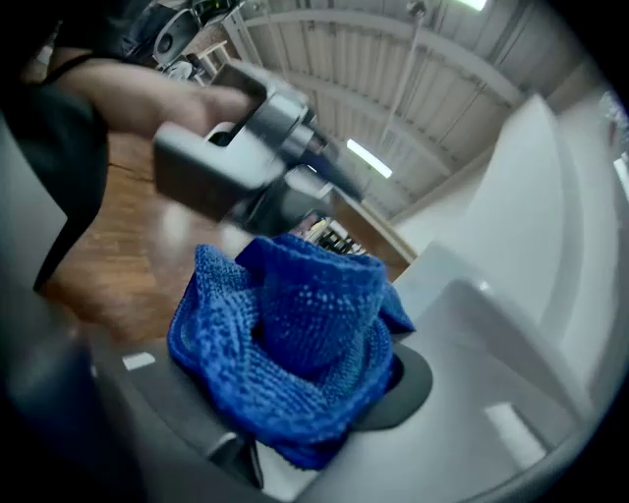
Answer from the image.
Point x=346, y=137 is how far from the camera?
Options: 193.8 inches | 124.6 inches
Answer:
124.6 inches
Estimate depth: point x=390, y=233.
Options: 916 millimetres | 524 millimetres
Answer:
916 millimetres
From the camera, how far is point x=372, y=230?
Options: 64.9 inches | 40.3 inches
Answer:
40.3 inches
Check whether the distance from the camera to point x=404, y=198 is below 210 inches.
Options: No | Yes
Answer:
Yes
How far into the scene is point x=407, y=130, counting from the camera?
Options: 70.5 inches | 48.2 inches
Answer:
70.5 inches
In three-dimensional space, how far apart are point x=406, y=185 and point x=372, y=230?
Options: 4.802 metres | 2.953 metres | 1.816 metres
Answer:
2.953 metres
